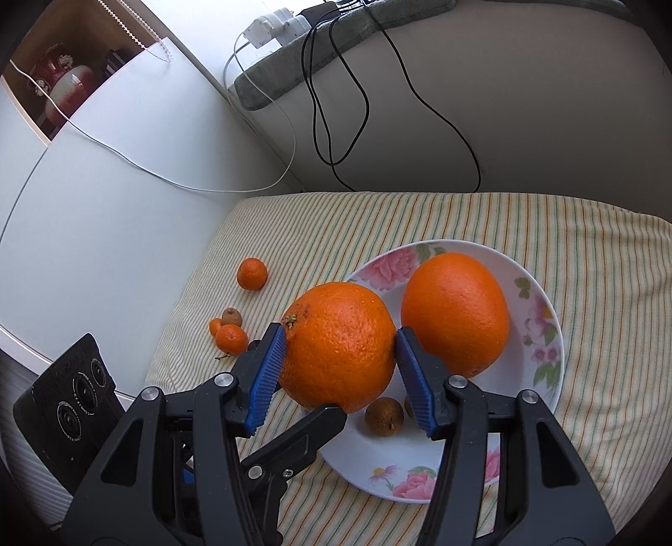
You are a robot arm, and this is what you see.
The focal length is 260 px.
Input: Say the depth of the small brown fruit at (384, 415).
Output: Estimated at 136 millimeters.
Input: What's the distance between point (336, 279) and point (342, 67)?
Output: 280 millimeters or so.
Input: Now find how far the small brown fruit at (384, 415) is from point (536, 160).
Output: About 369 millimeters.
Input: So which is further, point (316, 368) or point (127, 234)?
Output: The farther one is point (127, 234).
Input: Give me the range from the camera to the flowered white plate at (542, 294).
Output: I'd estimate 118 millimeters.
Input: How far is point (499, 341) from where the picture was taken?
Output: It's 102 millimeters away.
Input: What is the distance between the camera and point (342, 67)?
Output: That's 274 millimeters.
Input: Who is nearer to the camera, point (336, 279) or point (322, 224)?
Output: Pretty sure it's point (336, 279).
